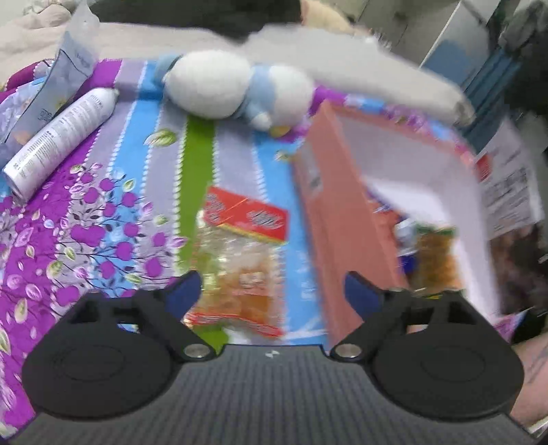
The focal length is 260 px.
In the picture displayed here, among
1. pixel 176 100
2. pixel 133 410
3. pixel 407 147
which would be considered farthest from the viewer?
pixel 407 147

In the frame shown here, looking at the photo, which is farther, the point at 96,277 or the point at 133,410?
the point at 96,277

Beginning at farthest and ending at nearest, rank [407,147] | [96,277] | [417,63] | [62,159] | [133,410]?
[417,63] > [407,147] > [62,159] > [96,277] > [133,410]

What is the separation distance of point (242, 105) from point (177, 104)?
0.332 ft

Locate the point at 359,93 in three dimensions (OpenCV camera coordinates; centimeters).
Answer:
(19.8, -28.4, 52.9)

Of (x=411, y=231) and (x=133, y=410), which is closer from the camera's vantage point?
(x=133, y=410)

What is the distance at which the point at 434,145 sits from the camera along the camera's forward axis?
0.372 metres

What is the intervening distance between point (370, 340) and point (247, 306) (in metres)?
0.190

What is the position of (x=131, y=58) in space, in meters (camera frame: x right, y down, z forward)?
(-0.262, -0.288, 0.350)

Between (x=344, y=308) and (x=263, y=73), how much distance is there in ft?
1.083

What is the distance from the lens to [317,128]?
30.4cm

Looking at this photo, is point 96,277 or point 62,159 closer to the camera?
point 96,277

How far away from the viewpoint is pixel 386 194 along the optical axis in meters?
0.413

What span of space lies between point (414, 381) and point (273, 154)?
1.176ft

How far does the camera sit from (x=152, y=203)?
27.5 centimetres

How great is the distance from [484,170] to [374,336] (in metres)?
0.279

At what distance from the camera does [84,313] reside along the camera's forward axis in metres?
0.071

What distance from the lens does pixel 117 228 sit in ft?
0.802

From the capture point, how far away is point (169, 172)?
0.991ft

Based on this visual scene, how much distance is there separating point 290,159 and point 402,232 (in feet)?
0.632

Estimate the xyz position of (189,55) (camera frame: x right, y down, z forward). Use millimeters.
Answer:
(-125, -237, 313)

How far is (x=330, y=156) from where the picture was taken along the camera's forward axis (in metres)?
0.274

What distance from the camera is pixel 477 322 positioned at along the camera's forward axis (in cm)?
6.2
